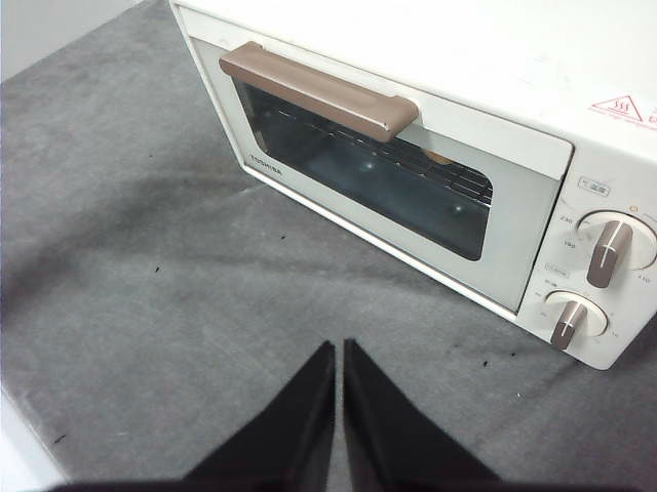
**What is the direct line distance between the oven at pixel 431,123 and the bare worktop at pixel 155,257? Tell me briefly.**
Around 0.323 m, point to point.

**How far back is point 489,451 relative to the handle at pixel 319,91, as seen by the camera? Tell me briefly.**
Around 0.049 m, I think.

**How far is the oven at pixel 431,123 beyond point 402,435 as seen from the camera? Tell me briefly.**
Something like 0.176 m.

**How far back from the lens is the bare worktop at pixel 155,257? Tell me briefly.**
I'd say 0.462 m.

